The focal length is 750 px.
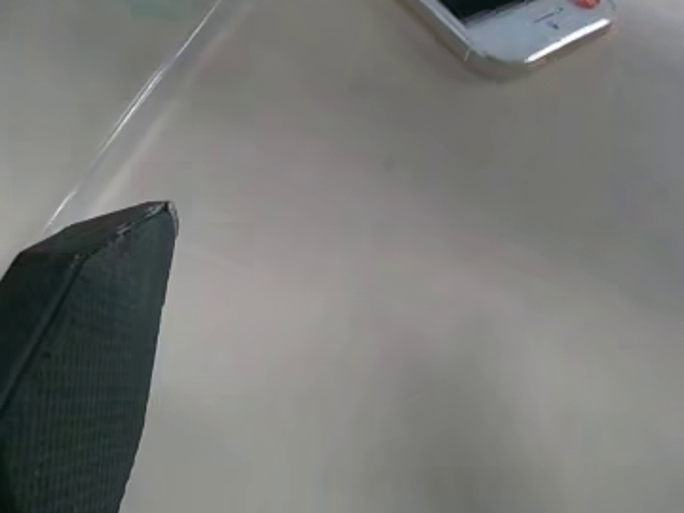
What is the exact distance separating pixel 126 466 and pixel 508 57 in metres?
0.149

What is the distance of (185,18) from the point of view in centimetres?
18.7

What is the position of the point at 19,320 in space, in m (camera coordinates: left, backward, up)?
(0.028, -0.067, -0.005)

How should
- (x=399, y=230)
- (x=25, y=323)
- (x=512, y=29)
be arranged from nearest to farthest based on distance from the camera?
(x=25, y=323) < (x=399, y=230) < (x=512, y=29)

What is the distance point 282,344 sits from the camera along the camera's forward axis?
0.451ft

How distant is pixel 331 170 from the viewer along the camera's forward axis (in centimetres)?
16.4

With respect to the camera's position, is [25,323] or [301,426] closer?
[25,323]

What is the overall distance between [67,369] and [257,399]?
0.064 meters

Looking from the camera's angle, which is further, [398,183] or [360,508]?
[398,183]

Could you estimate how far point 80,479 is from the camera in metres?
0.072

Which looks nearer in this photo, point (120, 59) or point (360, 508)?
point (360, 508)

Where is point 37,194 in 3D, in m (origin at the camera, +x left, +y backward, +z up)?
(0.059, -0.148, 0.012)

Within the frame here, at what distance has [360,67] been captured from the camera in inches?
7.36

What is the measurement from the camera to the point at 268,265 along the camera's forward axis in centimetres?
14.7

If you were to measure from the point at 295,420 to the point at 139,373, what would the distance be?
0.152 ft

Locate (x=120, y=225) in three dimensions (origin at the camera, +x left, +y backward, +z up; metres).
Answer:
(0.025, -0.086, 0.004)

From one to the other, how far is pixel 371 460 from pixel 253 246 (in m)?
0.047

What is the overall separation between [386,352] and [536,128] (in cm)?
7.9

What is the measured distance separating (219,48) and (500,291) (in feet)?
0.297

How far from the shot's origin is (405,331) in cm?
14.3

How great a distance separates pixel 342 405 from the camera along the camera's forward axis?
0.133 meters

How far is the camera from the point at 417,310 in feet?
0.480

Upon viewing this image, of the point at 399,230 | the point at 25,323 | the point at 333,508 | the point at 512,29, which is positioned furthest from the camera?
the point at 512,29
